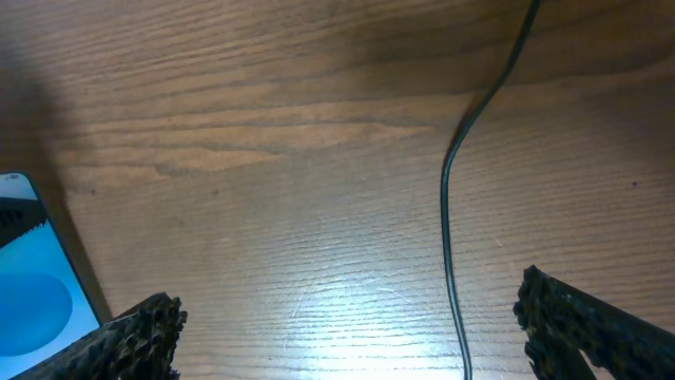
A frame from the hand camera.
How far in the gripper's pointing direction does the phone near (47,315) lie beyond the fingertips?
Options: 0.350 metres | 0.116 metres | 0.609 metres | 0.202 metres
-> 0.116 metres
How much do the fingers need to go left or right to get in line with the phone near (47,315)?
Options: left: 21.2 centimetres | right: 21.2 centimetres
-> left: 21.2 centimetres
